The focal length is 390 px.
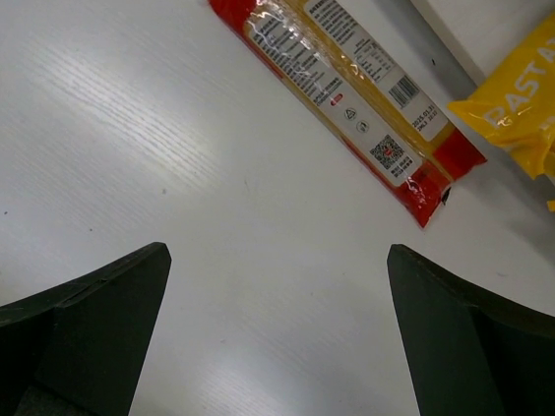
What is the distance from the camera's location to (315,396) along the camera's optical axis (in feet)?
1.150

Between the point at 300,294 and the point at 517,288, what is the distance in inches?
8.48

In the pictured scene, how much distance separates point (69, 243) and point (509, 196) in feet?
1.348

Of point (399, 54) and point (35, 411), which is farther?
point (399, 54)

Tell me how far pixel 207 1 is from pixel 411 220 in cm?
27.8

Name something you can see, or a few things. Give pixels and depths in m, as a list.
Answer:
- shelf (490, 8): 0.303 m
- red-ended pack (355, 94): 0.334 m

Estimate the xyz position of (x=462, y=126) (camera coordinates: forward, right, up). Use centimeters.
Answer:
(37.1, 18.2, 8.0)

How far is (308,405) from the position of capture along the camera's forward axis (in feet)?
1.148

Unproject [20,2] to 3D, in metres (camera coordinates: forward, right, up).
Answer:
(0.336, -0.223, 0.178)

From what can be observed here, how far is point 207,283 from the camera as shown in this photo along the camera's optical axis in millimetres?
345

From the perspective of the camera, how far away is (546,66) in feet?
0.870

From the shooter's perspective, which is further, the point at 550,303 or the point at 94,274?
the point at 550,303

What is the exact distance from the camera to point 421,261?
0.395 feet

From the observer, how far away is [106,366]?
0.103 metres

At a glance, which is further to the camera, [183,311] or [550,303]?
[550,303]

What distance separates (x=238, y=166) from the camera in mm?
349

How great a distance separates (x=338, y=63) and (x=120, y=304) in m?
0.286

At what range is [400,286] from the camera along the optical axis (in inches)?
5.23
